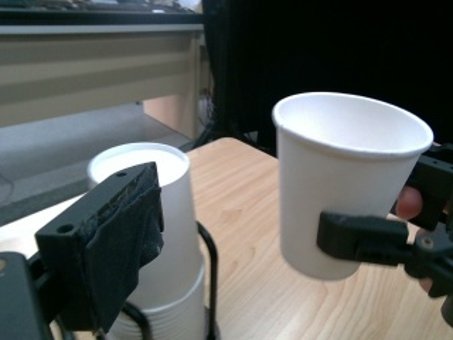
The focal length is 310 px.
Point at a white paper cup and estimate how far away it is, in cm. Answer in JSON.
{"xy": [326, 177], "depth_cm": 13.6}
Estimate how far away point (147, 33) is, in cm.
151.0
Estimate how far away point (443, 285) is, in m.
0.130
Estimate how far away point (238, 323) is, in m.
0.310
